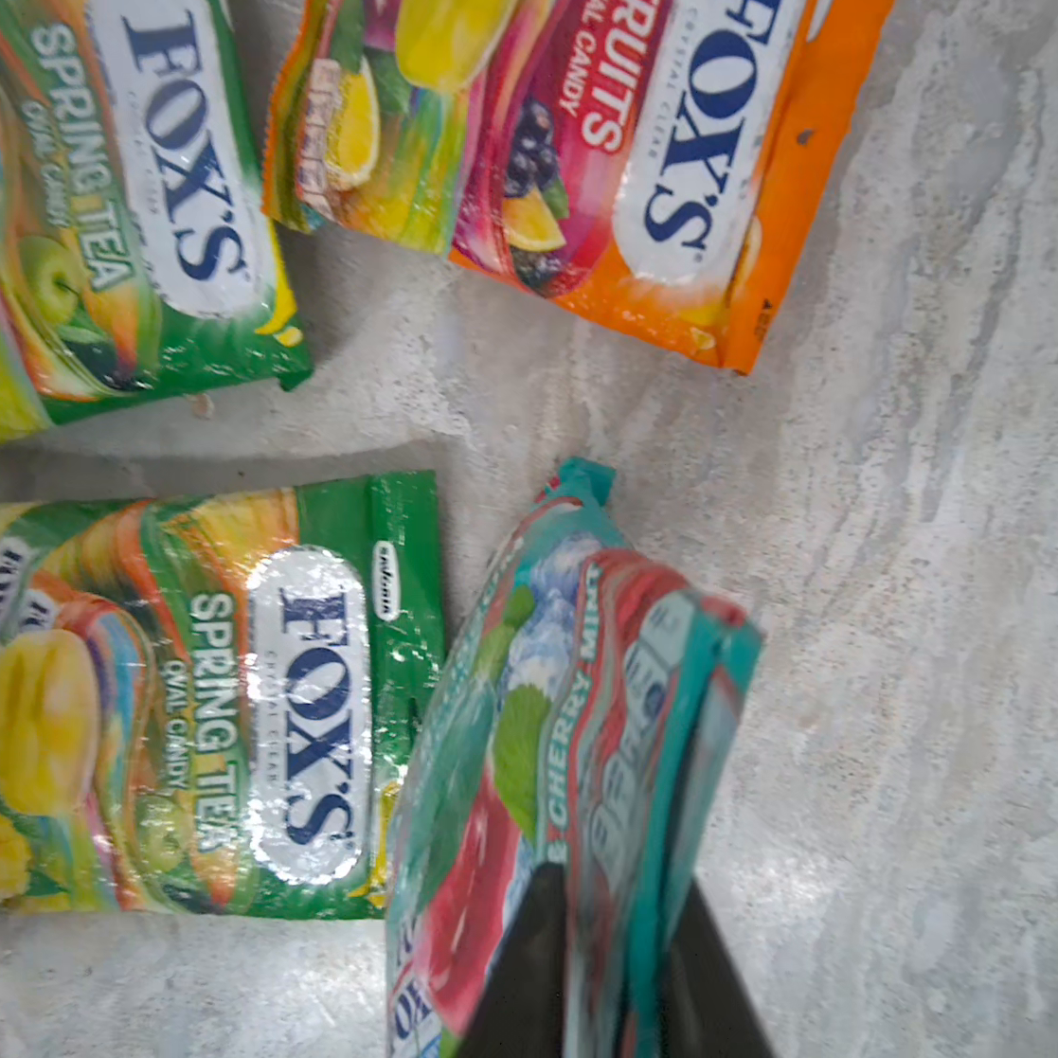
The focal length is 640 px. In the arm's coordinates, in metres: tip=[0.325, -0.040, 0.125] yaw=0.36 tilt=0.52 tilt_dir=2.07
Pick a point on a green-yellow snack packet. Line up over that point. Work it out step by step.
Green-yellow snack packet: at (43, 246)
Going straight down, the gripper lands at: (598, 899)
Gap right in the picture ≈ -0.166 m
Gap up in the picture ≈ 0.134 m
Picture right, in the arm's axes = (cos(yaw), sin(yaw)) = (cos(0.36), sin(0.36)) = (0.936, 0.352)
Picture up, in the arm's axes = (-sin(yaw), cos(yaw)) = (-0.352, 0.936)
Move = gap right · picture right + gap up · picture up = -0.166 · (0.936, 0.352) + 0.134 · (-0.352, 0.936) = (-0.203, 0.067) m
Goal = tip + move = (0.325, -0.040) + (-0.203, 0.067) = (0.122, 0.027) m
Length of the move = √((-0.203)² + 0.067²) = 0.214 m
Lined up before moving (within 0.02 m)? 0.214 ≥ 0.02, so no
